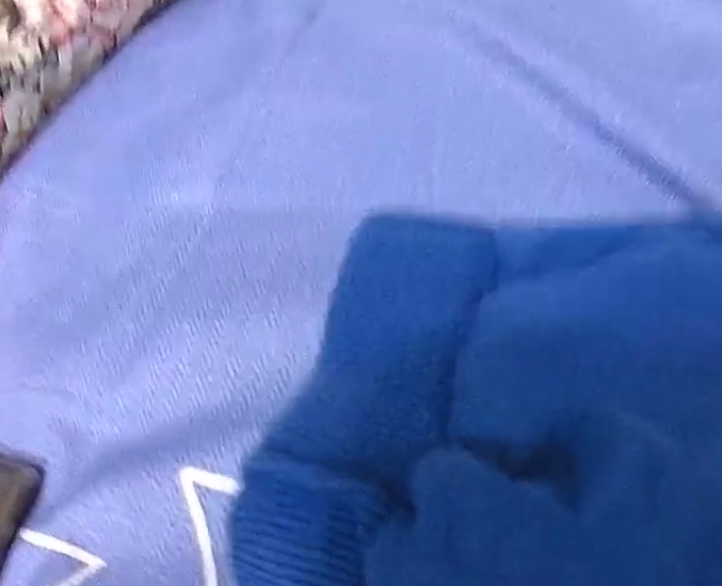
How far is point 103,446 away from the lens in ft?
0.638

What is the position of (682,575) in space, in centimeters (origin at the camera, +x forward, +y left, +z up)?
(8.9, -5.1, -4.5)

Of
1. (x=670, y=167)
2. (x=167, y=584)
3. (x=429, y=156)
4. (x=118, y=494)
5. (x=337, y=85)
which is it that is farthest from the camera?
(x=337, y=85)

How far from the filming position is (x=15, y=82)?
10.74 inches

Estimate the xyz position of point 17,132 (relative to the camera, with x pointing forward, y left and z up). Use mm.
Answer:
(285, 170, 85)

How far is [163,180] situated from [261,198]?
52 millimetres

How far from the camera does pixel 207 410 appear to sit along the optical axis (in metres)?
0.191

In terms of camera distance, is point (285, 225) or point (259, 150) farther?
point (259, 150)

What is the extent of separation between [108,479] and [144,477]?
0.56 inches

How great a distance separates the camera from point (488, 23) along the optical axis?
0.866 ft

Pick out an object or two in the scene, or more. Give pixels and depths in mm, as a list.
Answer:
- lavender bedsheet (495, 79): 244 mm

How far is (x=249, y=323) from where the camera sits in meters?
0.205

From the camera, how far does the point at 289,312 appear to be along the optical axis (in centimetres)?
20.4

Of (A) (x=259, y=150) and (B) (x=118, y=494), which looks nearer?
(B) (x=118, y=494)

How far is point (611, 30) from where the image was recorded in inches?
9.83

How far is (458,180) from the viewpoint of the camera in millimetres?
219

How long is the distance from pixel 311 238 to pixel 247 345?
43mm

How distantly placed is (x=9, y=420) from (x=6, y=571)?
0.058 m
